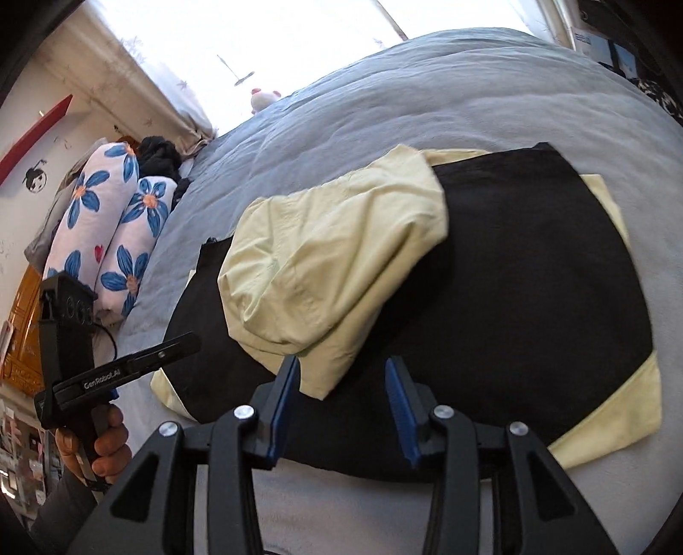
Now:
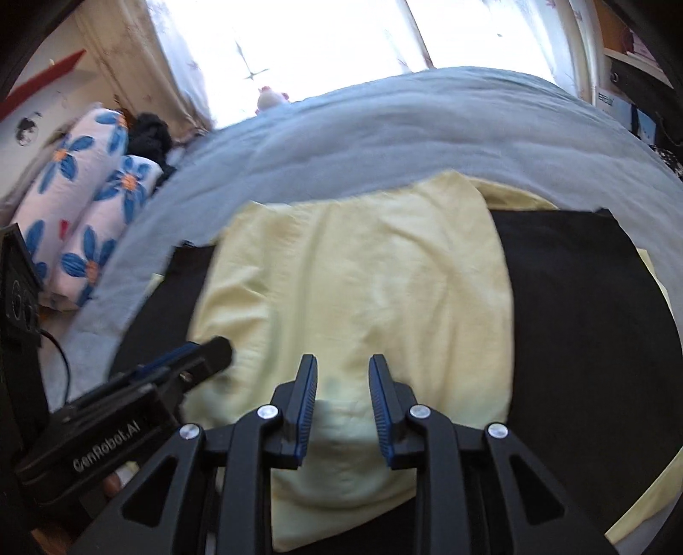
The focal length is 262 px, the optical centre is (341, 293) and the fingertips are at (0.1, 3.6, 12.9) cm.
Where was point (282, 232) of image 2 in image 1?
[277, 218]
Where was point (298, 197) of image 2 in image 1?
[291, 188]
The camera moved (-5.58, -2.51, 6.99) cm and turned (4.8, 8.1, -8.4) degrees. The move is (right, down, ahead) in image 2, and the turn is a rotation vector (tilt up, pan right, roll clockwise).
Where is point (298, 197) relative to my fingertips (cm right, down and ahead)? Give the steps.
In image 1: (291, 188)
Lens distortion: small
Without the rotation = (291, 188) rotated by (-4.8, -8.1, 8.4) degrees = (268, 201)
Shift in x = 268 − 298 = -30 px
Pixels from centre = 268 − 341 = -73 px
Depth = (focal length × move right − pixels from centre × move ahead) ÷ shift = (262 × (-5.58) − (-73) × 6.99) ÷ (-30) = (-1461.96 − (-510.27)) ÷ (-30) = -951.69 ÷ (-30) = 31.7 cm
Right of the camera ≈ -5.6 cm
Down from the camera ≈ -12.4 cm
From the fingertips = (right, down, depth) − fingertips = (-5.6, -12.4, 31.7) − (0.1, 3.6, 12.9) = (-5.7, -16.0, 18.8) cm
Would the fingertips close on that exact spot? no
